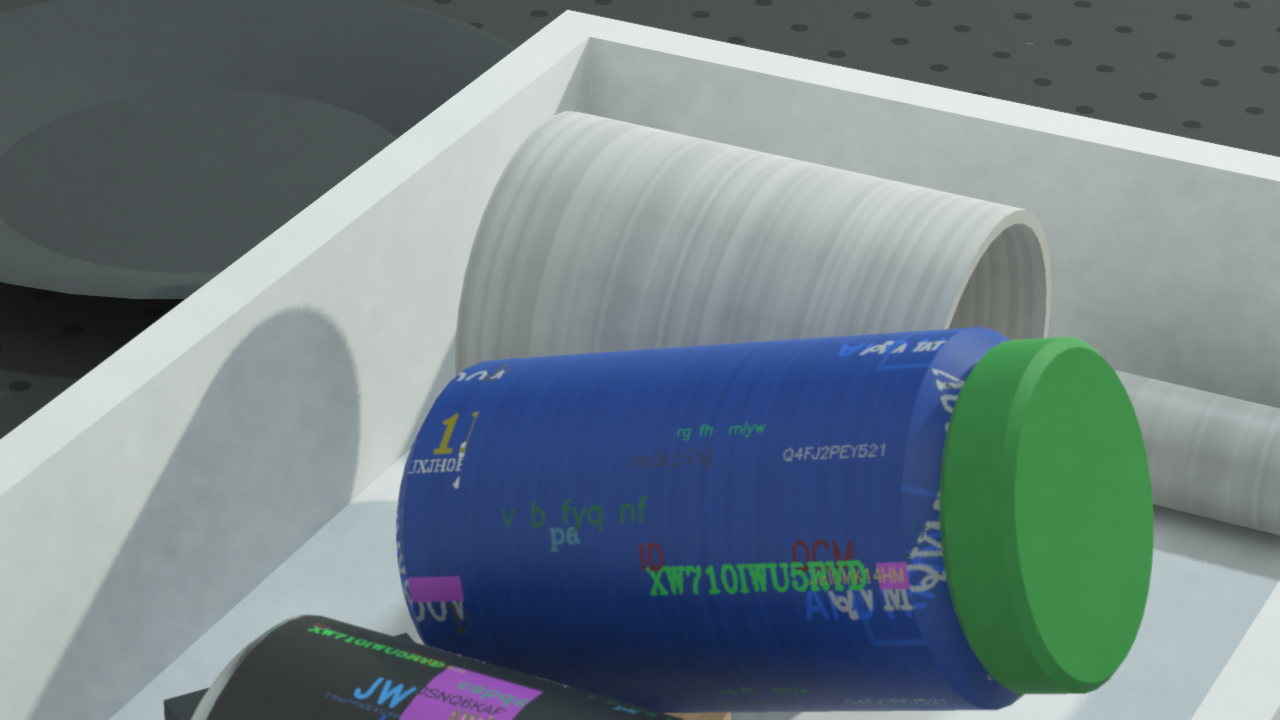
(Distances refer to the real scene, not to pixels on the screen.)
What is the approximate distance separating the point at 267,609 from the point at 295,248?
0.266 ft

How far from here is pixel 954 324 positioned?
32.83 inches

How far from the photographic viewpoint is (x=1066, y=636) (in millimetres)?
665

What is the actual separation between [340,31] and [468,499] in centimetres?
39.9

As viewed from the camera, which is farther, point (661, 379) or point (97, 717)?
point (97, 717)

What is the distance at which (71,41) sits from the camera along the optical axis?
1.072 metres

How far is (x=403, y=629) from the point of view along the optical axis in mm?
813

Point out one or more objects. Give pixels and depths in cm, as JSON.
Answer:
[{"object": "plate", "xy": [199, 126], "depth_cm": 104.3}]

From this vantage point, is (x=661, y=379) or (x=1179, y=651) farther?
(x=1179, y=651)

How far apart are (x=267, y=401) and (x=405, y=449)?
7.5 cm

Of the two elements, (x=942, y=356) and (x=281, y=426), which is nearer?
(x=942, y=356)

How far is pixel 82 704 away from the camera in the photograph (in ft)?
2.520

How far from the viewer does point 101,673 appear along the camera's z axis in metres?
0.773

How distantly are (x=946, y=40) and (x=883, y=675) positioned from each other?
474mm

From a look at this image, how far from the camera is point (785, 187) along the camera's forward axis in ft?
2.590

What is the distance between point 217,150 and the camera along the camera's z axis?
1030 millimetres

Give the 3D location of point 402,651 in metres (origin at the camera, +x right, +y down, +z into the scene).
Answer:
(-0.044, 0.054, 0.672)

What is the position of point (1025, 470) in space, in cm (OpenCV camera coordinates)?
(6.9, 2.0, 65.4)
